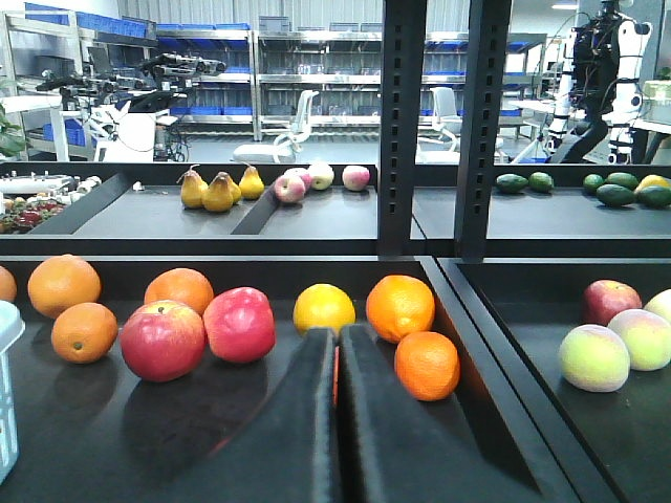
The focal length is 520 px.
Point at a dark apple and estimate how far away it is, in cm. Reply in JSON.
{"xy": [606, 298], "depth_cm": 73.7}
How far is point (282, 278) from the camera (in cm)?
82.6
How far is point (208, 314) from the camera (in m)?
0.631
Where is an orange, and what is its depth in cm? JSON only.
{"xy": [427, 367], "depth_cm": 55.7}
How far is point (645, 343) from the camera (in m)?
0.623
